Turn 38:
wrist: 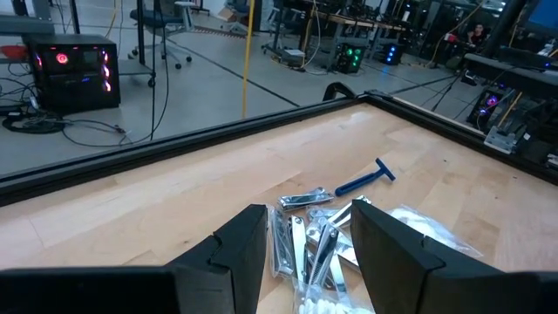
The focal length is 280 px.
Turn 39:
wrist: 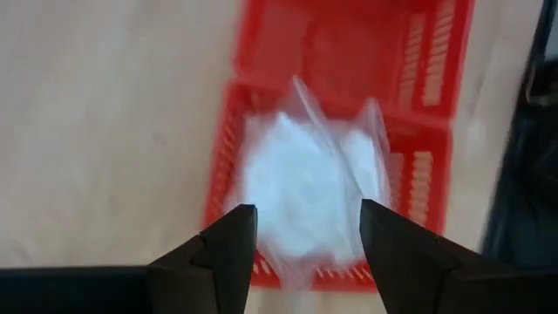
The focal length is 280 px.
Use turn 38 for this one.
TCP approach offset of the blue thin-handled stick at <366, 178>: 266 millimetres
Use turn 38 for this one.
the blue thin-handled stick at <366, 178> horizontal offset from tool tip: 108 millimetres to the right
